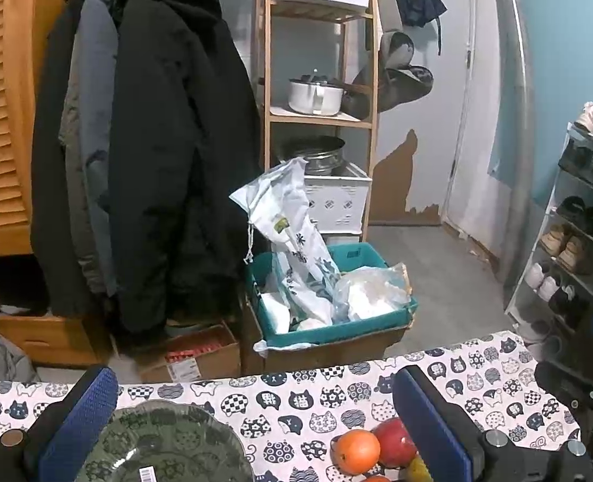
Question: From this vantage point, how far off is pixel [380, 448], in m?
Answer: 0.363 m

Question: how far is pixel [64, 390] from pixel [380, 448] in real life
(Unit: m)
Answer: 0.478 m

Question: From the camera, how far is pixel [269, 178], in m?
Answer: 0.637 m

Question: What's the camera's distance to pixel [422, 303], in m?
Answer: 1.342 m

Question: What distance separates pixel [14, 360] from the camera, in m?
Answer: 0.664 m

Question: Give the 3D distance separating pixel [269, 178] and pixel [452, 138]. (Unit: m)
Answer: 1.615 m

